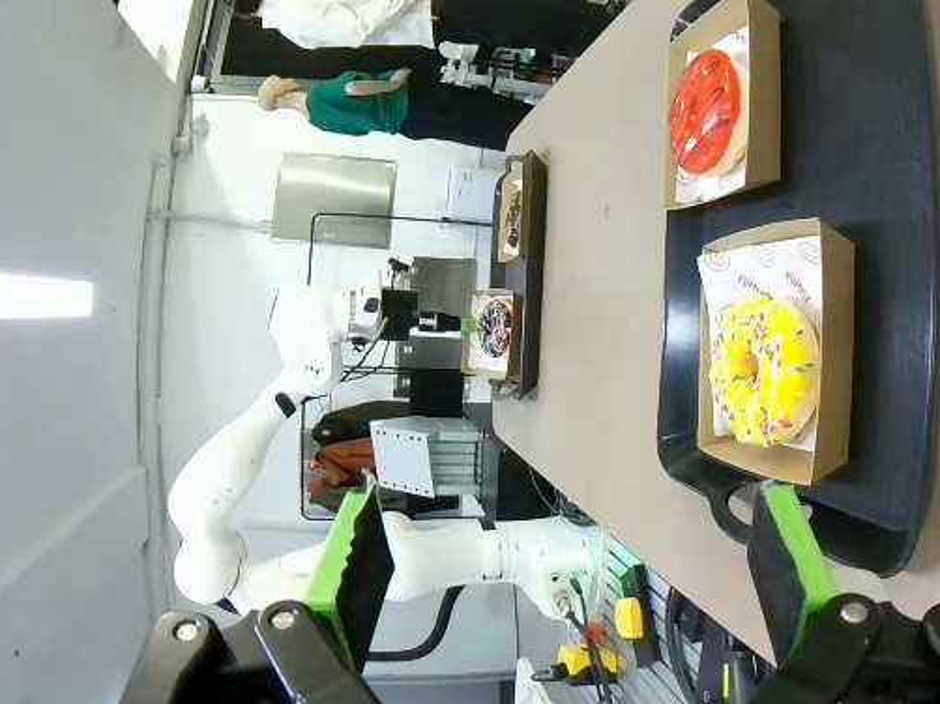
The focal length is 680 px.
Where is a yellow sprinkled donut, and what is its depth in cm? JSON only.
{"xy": [764, 345], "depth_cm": 38.9}
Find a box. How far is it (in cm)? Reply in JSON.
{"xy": [744, 10], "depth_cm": 41.8}
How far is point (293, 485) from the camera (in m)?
4.399
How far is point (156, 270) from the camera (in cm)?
397.8
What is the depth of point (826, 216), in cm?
38.9
